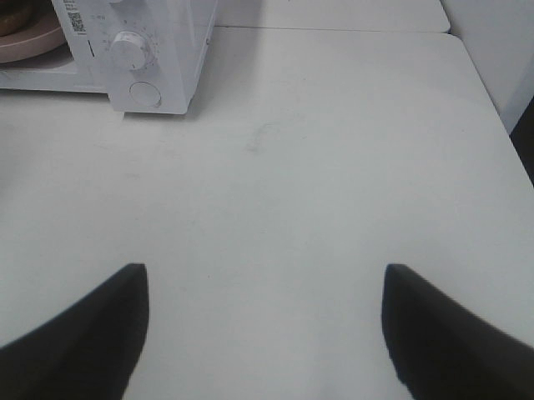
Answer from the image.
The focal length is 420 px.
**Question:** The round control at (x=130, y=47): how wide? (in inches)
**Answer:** Around 1.6 in across.

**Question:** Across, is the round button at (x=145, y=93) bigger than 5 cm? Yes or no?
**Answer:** No

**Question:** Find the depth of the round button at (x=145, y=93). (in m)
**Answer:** Looks like 0.499 m.

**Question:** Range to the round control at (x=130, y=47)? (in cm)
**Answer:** Estimated at 43.6 cm.

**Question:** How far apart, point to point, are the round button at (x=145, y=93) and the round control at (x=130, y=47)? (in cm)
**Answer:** approx 7.2 cm

